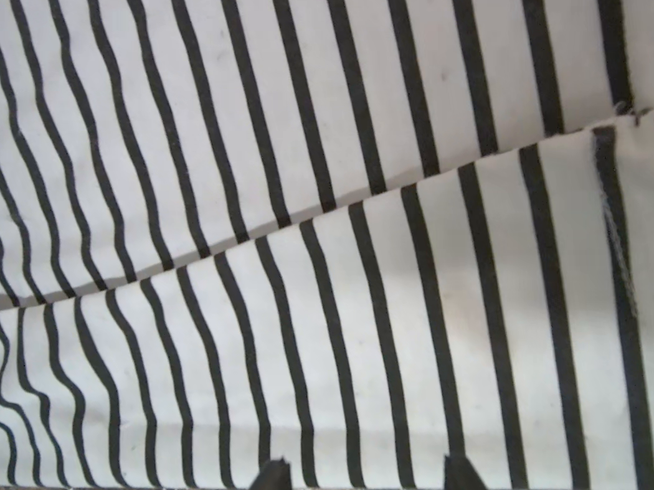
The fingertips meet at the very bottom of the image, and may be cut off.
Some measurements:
Q: what sideways move puts the gripper in line with the cloth at (195, 210) (centimeters)?
A: Left 6.7 cm.
Q: At what distance from the camera does the cloth at (195, 210) appear (centimeters)?
A: Approximately 16.1 cm.
Q: To have my jaws aim straight at the cloth at (195, 210), which way in my camera view: up or down?
A: Up.
